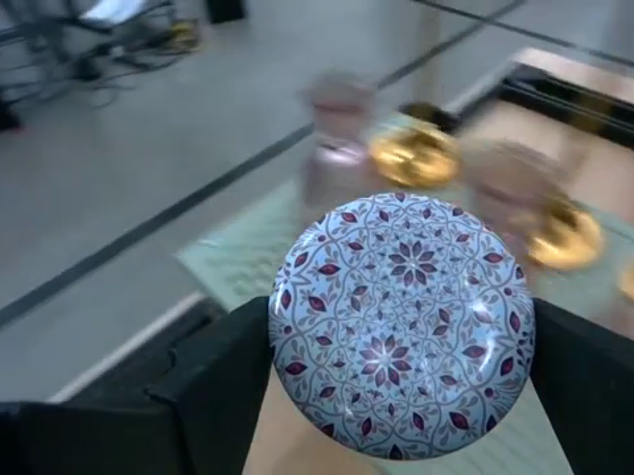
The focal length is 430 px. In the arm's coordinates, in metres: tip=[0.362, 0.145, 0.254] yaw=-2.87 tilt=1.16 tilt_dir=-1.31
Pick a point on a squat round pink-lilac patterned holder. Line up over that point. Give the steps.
Squat round pink-lilac patterned holder: pixel (402, 323)
Spot straight below the gripper: (399, 315)
Gap right in the picture ≈ -0.001 m
Gap up in the picture ≈ -0.010 m
Picture right, in the arm's axes = (cos(yaw), sin(yaw)) = (cos(-2.87), sin(-2.87)) = (-0.963, -0.268)
Picture up, in the arm's axes = (-sin(yaw), cos(yaw)) = (0.268, -0.963)
Move = gap right · picture right + gap up · picture up = -0.001 · (-0.963, -0.268) + (-0.010) · (0.268, -0.963) = (-0.002, 0.010) m
Goal = tip + move = (0.362, 0.145) + (-0.002, 0.010) = (0.360, 0.155) m
Distance to move = √((-0.002)² + 0.010²) = 0.010 m
Lined up before the move (within 0.02 m)? 0.010 < 0.02, so yes
